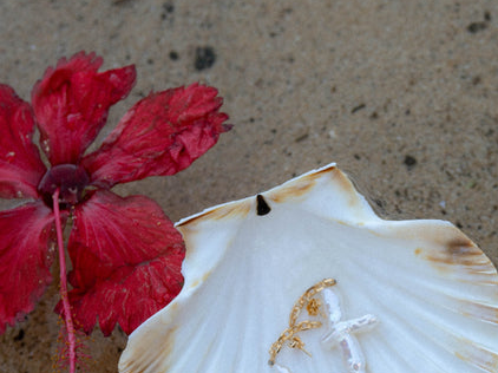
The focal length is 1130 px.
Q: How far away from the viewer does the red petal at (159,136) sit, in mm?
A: 347mm
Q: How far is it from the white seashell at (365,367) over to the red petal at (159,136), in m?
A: 0.098m
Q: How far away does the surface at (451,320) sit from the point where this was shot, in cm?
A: 36.2cm
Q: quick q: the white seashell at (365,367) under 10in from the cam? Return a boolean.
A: False
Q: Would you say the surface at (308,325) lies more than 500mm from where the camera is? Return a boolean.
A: False
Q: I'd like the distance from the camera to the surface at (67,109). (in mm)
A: 350mm
